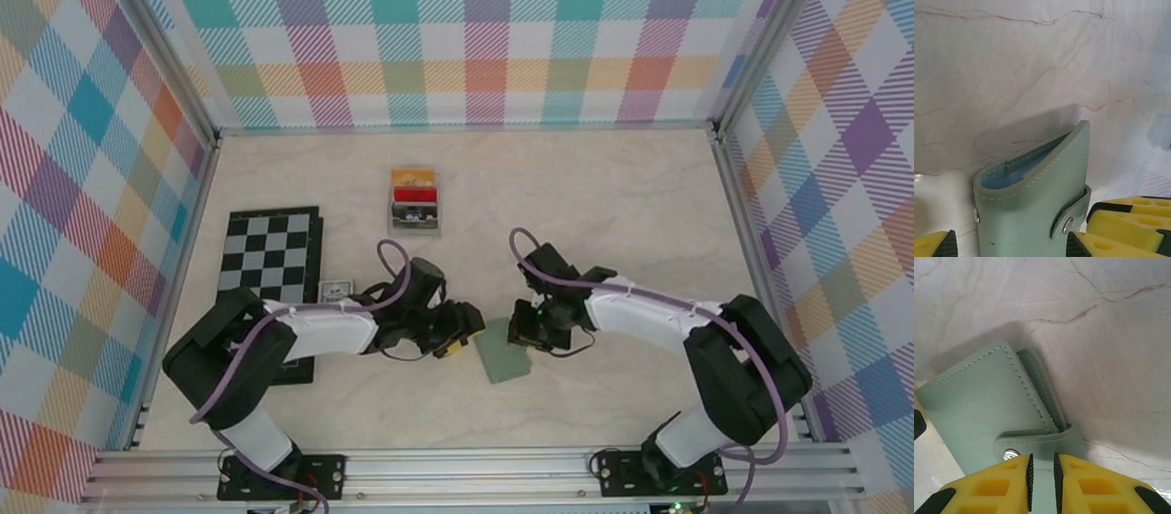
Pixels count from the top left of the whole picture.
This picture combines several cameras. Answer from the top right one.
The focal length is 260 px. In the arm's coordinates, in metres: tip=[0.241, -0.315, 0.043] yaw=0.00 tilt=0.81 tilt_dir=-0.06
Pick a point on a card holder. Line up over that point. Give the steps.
Card holder: at (1024, 225)
Spot straight below the gripper: (987, 227)
Gap right in the image ~ 0.016 m
Gap up in the image ~ -0.008 m
Image right, in the arm's axes = (cos(yaw), sin(yaw)) = (cos(0.00), sin(0.00)) = (1.000, 0.000)
Image up, in the arm's axes = (-sin(yaw), cos(yaw)) = (0.000, 1.000)
Move = gap right * image right + gap up * image up = 0.016 * (1.000, 0.000) + (-0.008) * (0.000, 1.000) = (0.016, -0.008) m
Target = tip + move = (0.241, -0.315) + (0.016, -0.008) = (0.257, -0.323) m
Distance to move = sqrt(0.016**2 + (-0.008)**2) = 0.018 m
Already lined up (within 0.02 m)? 0.018 < 0.02, so yes
